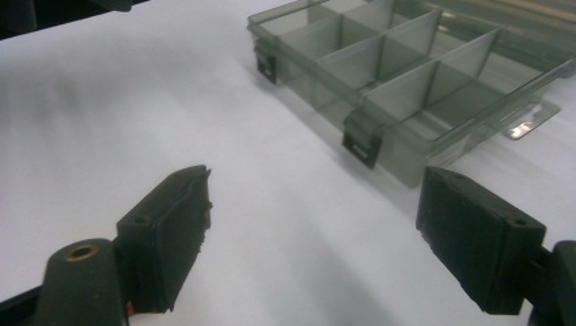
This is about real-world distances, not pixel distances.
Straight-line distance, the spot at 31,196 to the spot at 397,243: 0.234 m.
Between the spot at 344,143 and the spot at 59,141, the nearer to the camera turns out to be the spot at 344,143.
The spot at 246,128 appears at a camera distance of 0.224 m.
